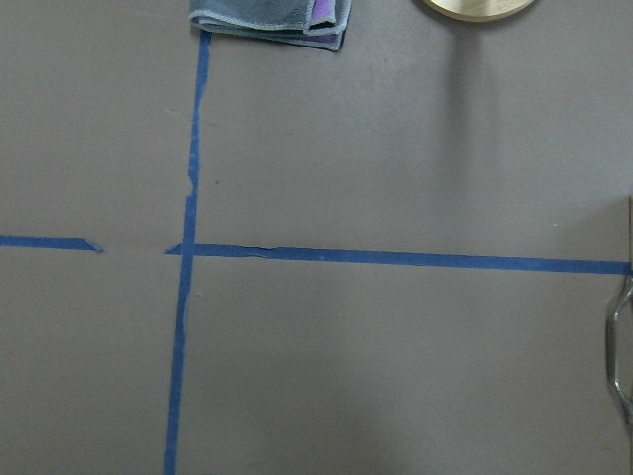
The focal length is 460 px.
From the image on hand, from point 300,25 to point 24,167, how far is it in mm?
267

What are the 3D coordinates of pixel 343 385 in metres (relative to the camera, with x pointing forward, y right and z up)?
(0.365, 0.021, -0.119)

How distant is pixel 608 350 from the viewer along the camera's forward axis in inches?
13.89

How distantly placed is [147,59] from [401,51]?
21.7 cm

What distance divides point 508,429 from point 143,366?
0.29 meters

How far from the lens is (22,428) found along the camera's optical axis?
1.244ft

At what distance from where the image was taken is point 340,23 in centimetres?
37.8

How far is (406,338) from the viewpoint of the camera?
14.33 inches

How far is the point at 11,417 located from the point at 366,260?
0.32 metres

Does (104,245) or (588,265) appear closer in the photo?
(588,265)

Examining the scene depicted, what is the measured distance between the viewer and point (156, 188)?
387 millimetres

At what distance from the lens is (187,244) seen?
0.38 metres

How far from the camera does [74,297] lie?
38.5cm

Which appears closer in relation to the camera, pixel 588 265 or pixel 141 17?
pixel 588 265

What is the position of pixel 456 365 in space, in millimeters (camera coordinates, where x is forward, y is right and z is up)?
(360, 109, -102)

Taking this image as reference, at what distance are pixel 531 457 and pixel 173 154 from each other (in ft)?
1.23

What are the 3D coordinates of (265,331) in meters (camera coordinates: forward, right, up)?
(0.372, -0.042, -0.077)

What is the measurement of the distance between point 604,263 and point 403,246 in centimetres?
15.7

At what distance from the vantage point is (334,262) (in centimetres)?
37.2

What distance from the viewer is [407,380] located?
0.36 metres

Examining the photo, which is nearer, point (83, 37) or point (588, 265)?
point (588, 265)
